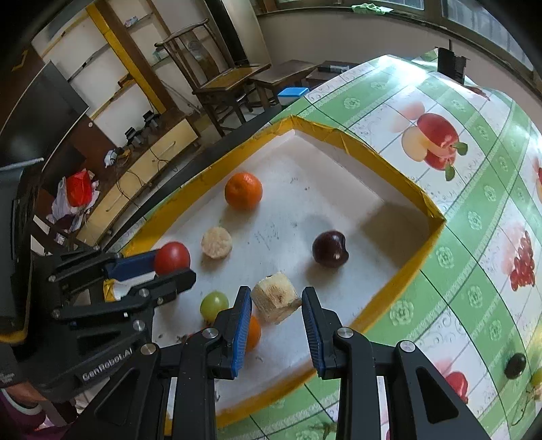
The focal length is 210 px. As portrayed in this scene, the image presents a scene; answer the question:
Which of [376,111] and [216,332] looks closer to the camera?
[216,332]

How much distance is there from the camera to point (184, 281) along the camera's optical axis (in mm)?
143

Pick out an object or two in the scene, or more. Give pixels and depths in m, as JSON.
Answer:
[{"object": "pale chunk", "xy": [275, 298], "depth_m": 0.109}]

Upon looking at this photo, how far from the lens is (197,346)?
0.068m

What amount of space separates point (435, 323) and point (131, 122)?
2082 mm

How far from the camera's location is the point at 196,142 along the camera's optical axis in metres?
1.516

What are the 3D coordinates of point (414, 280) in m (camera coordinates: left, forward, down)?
(-0.122, 0.147, 0.034)

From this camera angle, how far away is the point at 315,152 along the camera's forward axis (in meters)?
0.208

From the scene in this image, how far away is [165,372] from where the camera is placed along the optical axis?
0.062 meters

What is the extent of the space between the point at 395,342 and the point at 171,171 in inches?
70.02

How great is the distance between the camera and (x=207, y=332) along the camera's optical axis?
77 mm

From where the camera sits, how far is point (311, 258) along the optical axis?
17.5 centimetres

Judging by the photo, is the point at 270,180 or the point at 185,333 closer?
the point at 185,333

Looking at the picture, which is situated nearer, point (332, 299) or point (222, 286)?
point (332, 299)

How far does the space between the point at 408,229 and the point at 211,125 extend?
72.58 inches

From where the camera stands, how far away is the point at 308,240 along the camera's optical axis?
18.1cm

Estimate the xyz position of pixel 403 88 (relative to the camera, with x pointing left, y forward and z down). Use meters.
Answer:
(-0.174, 0.182, -0.202)

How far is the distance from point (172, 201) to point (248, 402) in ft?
0.635
